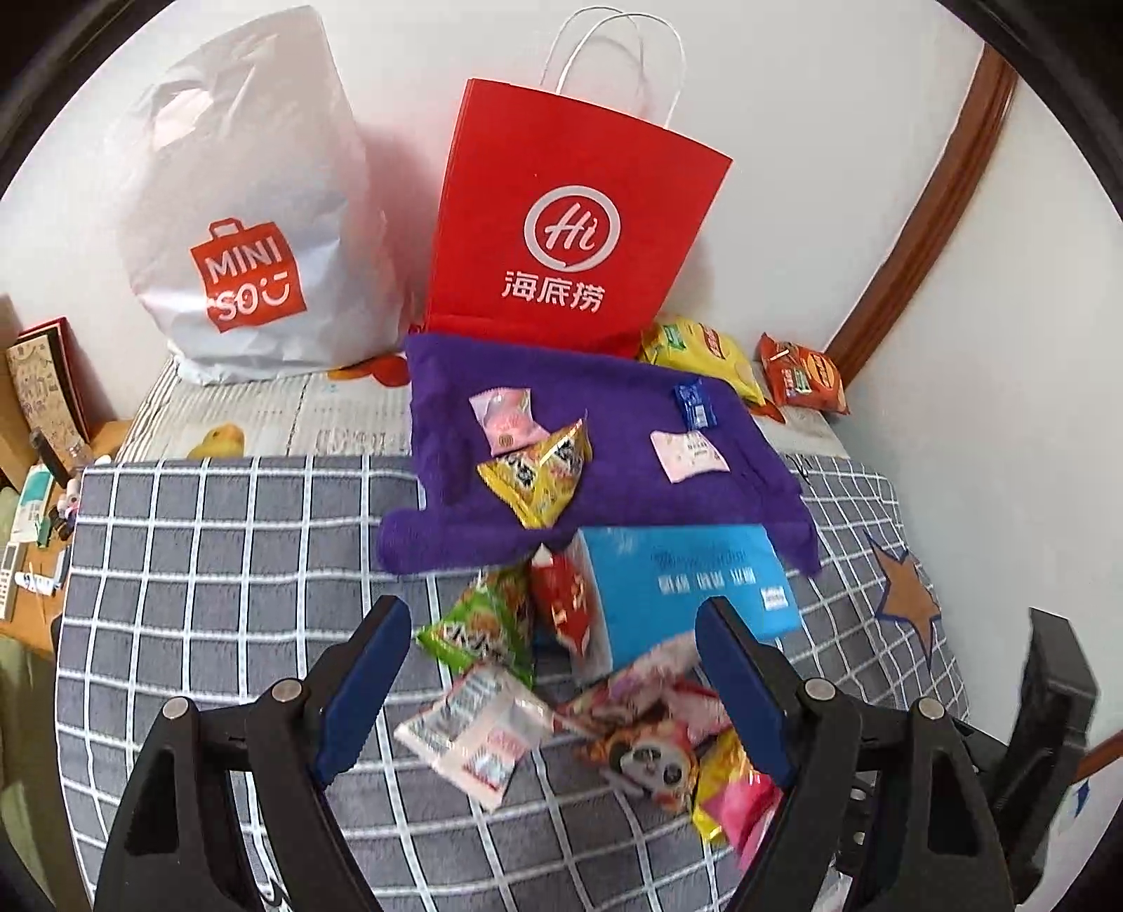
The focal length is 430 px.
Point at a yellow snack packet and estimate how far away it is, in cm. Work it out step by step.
Pixel: (535, 479)
Edges: (530, 445), (560, 513)
Apparent size = √((560 - 530)² + (513 - 445)²) = 74 px
Actual size ≈ 5.3 cm
Distance = focal length · actual size / apparent size = 430 · 5.3 / 74 = 30.8 cm
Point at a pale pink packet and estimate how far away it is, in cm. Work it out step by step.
Pixel: (500, 410)
Edges: (482, 428), (530, 408)
Apparent size = √((530 - 482)² + (428 - 408)²) = 52 px
Actual size ≈ 4.4 cm
Distance = focal length · actual size / apparent size = 430 · 4.4 / 52 = 36.4 cm
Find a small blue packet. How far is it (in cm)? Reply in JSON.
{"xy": [695, 407], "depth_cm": 43.8}
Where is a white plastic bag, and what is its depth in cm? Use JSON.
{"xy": [251, 226], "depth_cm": 20.7}
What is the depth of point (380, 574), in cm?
25.6
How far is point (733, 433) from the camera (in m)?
0.444
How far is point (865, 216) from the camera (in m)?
0.430
